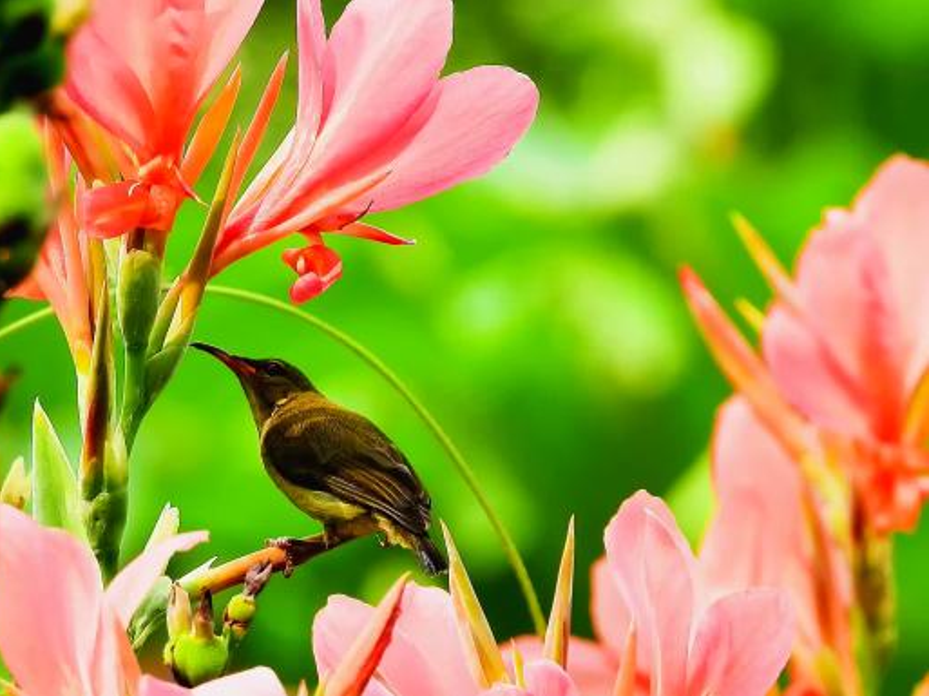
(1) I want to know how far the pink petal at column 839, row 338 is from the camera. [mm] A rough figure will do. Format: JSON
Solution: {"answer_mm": 1010}
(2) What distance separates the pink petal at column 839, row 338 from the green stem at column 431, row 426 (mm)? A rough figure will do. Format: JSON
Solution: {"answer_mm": 280}
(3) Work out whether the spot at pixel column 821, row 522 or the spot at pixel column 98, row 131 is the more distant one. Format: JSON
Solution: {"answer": "spot at pixel column 821, row 522"}
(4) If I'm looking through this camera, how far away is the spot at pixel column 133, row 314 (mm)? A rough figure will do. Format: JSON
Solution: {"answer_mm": 785}
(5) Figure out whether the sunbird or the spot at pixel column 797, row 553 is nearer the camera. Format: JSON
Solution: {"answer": "sunbird"}
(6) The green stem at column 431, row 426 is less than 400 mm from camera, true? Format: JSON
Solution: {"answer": false}
